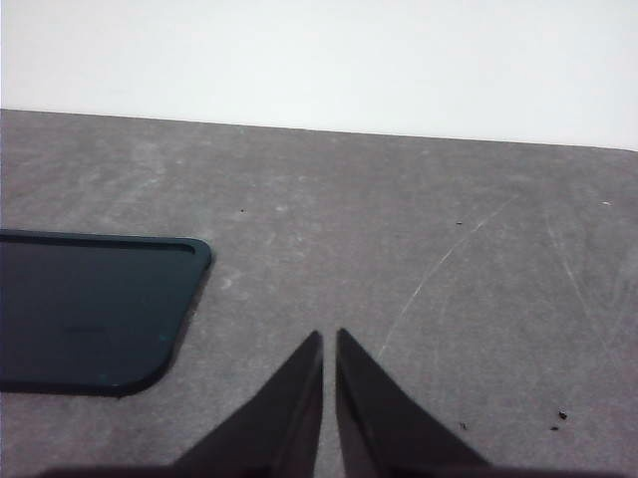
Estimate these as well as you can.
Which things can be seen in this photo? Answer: A dark tray, a grey speckled surface, a white background and the dark tips of a gripper.
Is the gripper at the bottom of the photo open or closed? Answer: The gripper looks closed or nearly closed, with only a narrow gap between its fingertips.
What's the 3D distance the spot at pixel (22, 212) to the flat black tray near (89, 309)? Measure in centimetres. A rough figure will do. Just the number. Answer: 18
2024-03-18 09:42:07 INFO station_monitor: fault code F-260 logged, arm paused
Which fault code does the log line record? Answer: F-260
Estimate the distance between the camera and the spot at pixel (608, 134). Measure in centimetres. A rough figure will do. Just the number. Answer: 70
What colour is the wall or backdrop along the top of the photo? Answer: White
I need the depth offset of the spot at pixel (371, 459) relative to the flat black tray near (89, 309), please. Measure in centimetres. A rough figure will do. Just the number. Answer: -24
